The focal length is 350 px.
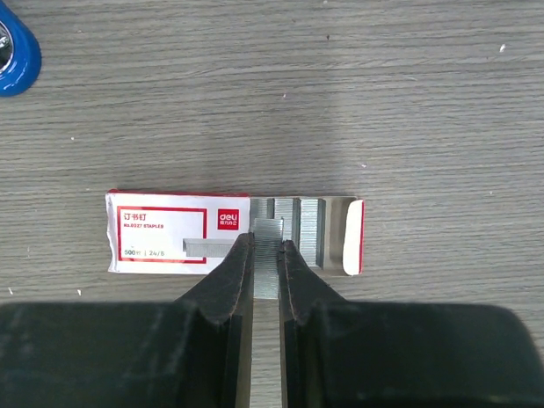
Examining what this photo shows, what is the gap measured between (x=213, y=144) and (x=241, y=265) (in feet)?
0.266

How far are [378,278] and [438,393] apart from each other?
0.526ft

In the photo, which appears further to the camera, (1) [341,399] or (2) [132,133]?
(2) [132,133]

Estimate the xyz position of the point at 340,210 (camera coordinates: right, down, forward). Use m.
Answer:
(0.035, 0.003, 0.175)

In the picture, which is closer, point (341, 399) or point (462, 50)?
point (341, 399)

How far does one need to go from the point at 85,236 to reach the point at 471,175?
20.1 cm

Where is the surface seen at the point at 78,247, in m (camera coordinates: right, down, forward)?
(-0.098, 0.022, 0.174)

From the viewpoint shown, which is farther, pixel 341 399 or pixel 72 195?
pixel 72 195

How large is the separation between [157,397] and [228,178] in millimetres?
145

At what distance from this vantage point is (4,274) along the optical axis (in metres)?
0.175

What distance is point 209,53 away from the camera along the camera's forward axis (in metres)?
0.167

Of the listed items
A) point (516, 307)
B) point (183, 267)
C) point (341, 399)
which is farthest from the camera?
point (516, 307)

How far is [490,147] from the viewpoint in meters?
0.177

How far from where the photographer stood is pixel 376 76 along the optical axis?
0.171 m

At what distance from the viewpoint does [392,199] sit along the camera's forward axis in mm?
178

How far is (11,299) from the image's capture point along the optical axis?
17.6 cm

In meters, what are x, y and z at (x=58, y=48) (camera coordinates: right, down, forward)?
(-0.103, -0.075, 0.165)

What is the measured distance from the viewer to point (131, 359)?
0.031 m

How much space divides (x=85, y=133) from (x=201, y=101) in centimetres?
5.9

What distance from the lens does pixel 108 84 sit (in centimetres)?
16.7

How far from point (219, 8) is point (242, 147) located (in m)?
0.067

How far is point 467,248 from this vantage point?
182 mm

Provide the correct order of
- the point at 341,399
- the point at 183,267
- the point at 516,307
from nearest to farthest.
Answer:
the point at 341,399 → the point at 183,267 → the point at 516,307
